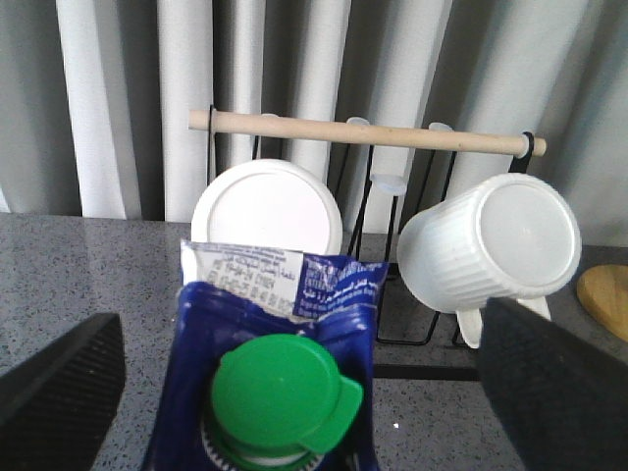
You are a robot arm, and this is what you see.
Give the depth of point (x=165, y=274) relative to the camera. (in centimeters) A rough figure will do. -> It's about 44 cm away.
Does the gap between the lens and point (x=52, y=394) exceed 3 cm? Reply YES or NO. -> YES
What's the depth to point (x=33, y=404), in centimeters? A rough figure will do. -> Roughly 7 cm from the viewpoint.
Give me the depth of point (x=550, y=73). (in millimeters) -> Looks like 447 mm.
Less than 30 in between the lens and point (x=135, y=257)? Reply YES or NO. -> YES
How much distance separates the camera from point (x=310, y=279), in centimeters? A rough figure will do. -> Around 15 cm.
